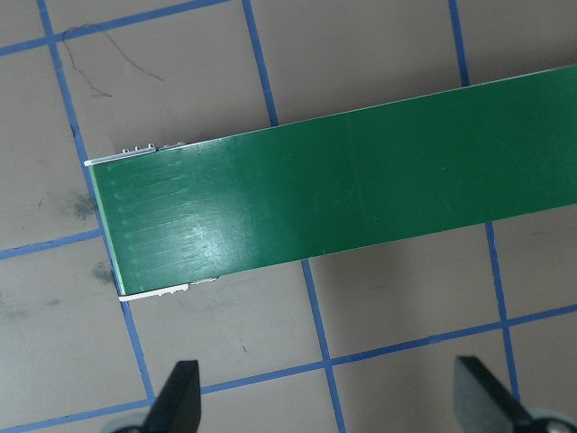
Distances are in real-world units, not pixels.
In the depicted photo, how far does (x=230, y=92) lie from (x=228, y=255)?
202mm

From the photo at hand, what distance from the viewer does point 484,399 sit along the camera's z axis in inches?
4.77

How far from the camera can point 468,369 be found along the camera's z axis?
0.439ft

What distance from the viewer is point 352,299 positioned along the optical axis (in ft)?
1.783

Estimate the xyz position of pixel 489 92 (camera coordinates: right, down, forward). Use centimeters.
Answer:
(20.7, -12.9, 44.0)

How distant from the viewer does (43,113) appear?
51.2 cm

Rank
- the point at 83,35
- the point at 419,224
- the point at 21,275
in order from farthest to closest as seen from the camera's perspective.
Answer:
the point at 21,275 > the point at 83,35 > the point at 419,224

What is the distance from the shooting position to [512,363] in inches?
21.92

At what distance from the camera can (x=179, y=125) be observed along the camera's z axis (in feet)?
1.692

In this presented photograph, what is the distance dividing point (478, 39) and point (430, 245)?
260 mm

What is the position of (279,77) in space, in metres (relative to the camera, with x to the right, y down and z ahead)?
(-0.017, -0.167, 0.510)

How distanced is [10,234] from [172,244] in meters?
0.239

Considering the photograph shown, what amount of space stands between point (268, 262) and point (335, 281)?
0.395 feet

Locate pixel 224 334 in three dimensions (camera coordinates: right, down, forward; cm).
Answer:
(-9.1, 15.8, 54.7)

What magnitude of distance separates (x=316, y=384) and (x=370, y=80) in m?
0.399

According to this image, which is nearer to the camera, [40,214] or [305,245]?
[305,245]

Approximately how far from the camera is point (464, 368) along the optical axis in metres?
0.136

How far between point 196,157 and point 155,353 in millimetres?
276

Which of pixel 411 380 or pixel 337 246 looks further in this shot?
pixel 411 380

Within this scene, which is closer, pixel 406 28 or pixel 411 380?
pixel 406 28

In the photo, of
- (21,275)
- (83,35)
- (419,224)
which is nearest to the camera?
(419,224)

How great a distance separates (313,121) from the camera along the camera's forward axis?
44.3cm

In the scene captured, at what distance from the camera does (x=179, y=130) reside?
0.516 m
